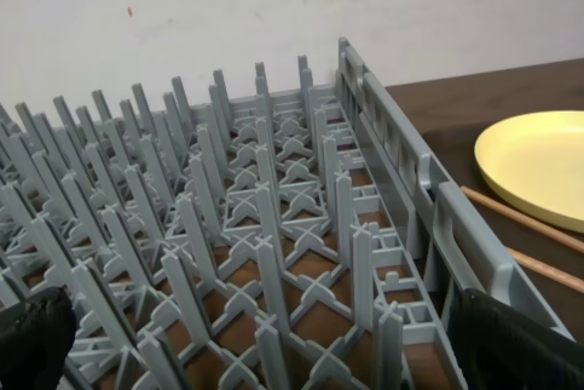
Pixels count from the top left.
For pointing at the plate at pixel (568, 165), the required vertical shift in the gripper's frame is down.
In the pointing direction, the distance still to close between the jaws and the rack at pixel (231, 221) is 0.238 metres.
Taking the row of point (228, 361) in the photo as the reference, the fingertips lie above it.
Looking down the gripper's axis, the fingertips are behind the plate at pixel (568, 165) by 0.255 metres.
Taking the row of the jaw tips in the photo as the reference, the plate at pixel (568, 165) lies above it.
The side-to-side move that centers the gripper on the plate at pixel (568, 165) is 0.287 metres to the right.
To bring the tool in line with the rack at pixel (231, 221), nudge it left.
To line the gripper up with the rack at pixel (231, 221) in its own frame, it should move 0.024 metres to the left and 0.130 metres down.
